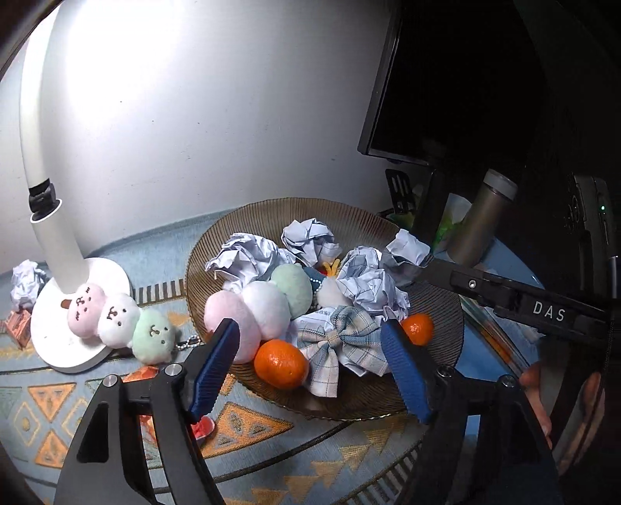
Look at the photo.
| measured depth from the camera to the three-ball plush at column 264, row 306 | 0.173 m |
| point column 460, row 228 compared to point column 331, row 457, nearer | point column 331, row 457 |
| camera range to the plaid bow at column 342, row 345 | 0.173 m |
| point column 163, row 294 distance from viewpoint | 0.234 m |
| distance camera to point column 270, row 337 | 0.177 m |
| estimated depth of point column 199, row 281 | 0.188 m |
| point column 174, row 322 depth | 0.212 m |
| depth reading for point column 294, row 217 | 0.314 m |
